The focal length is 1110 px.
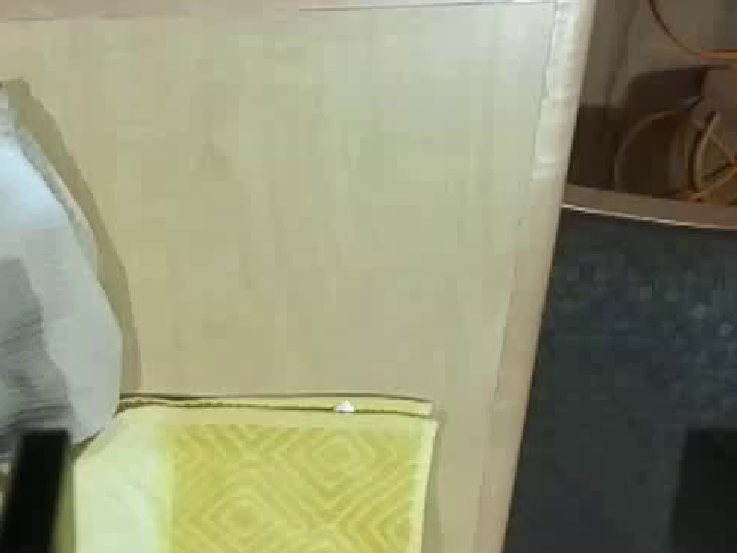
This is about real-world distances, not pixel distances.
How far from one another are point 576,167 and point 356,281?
0.93 metres

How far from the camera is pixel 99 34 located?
556 millimetres

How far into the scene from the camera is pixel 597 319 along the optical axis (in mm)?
1056

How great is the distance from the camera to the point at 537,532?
116.8 cm

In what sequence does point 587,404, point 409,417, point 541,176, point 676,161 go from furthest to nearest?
point 676,161
point 587,404
point 409,417
point 541,176

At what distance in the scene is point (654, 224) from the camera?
107.4 cm

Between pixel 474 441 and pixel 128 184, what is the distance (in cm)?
27.8

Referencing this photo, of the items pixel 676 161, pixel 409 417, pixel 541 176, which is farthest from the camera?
pixel 676 161

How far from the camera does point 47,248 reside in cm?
59.3

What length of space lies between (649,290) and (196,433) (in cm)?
52.7

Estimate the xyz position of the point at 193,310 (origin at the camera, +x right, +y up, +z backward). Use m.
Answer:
(-0.101, -0.019, -0.639)

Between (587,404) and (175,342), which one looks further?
(587,404)

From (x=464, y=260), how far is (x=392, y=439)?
124 millimetres

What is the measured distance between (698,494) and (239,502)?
56.0 centimetres

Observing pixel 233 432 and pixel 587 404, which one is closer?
pixel 233 432

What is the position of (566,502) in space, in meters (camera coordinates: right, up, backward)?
(0.194, -0.227, -1.153)

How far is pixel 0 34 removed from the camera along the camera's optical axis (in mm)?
545

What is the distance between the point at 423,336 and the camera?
676mm

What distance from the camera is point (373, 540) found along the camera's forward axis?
2.374ft

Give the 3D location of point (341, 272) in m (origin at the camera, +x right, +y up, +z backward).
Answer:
(-0.017, 0.002, -0.646)

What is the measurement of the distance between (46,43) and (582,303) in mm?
620

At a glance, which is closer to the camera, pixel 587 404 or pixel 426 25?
pixel 426 25

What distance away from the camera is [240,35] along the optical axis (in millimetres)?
571
